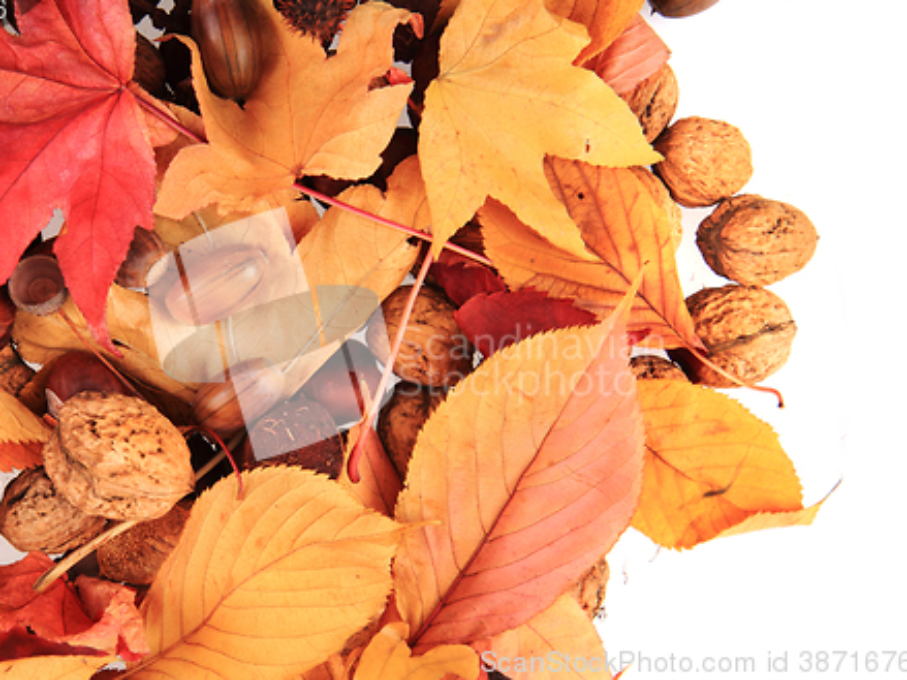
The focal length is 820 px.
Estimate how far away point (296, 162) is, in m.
0.20
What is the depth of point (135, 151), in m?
0.19
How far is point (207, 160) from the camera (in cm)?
19.2
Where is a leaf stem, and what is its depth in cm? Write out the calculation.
Position in the image: (385, 379)
Opposite edges: (350, 480), (428, 253)
Size in the image = sqrt((428 - 350)^2 + (480 - 253)^2) = 240 px
Physical size: about 6.0 cm
Distance = focal length * physical size / size in the image = 820 * 6.0 / 240 = 20.5 cm
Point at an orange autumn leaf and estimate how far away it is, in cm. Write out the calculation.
Position in the image: (519, 484)
Opposite edges: (420, 650), (627, 298)
Size in the image = sqrt((627 - 420)^2 + (650 - 298)^2) = 408 px
Physical size: about 9.7 cm
Distance = focal length * physical size / size in the image = 820 * 9.7 / 408 = 19.5 cm
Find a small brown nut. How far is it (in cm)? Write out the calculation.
Position in the image: (118, 457)
Opposite edges: (54, 430), (191, 488)
Size in the image = sqrt((191 - 54)^2 + (488 - 430)^2) = 149 px
Physical size: about 3.8 cm
Distance = focal length * physical size / size in the image = 820 * 3.8 / 149 = 20.9 cm
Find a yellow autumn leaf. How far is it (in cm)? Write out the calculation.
Position in the image: (707, 466)
Opposite edges: (639, 383), (765, 523)
Size in the image = sqrt((765 - 639)^2 + (523 - 383)^2) = 188 px
Physical size: about 5.1 cm
Distance = focal length * physical size / size in the image = 820 * 5.1 / 188 = 22.2 cm
